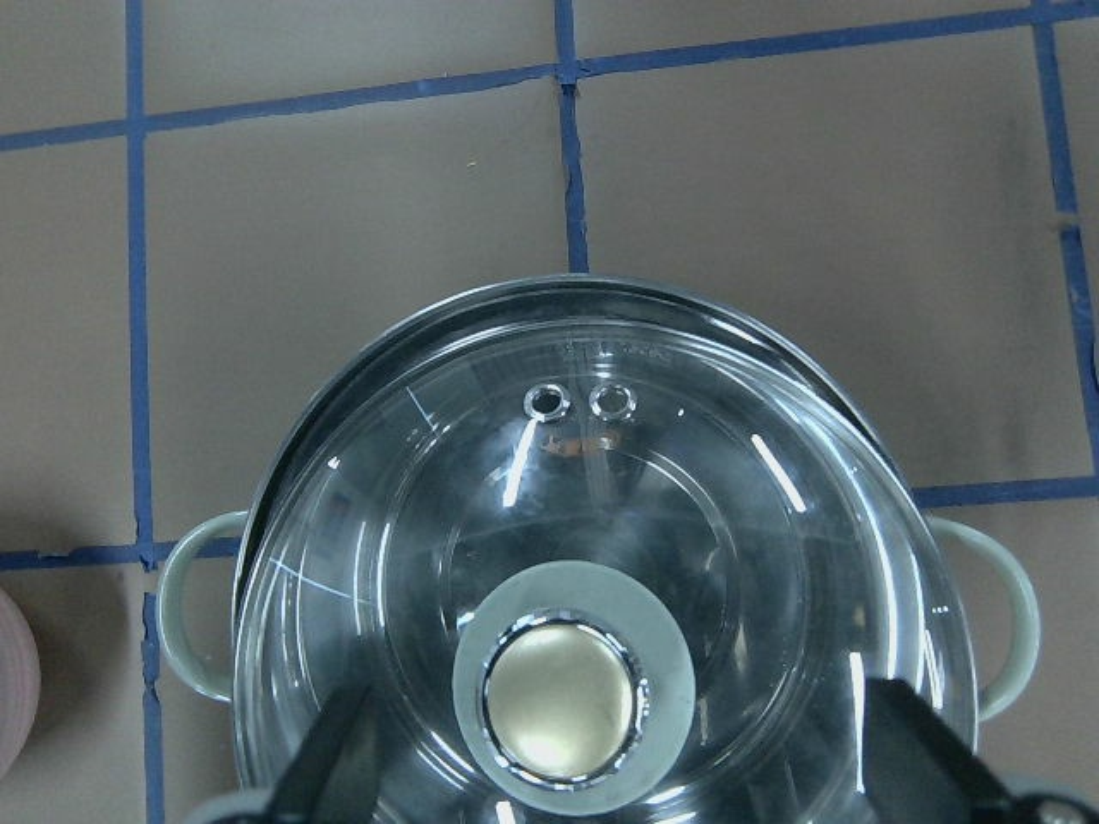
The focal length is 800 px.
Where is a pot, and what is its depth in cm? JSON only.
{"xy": [552, 639], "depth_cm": 20.7}
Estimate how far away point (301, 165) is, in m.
0.44
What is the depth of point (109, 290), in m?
0.44
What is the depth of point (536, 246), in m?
0.42
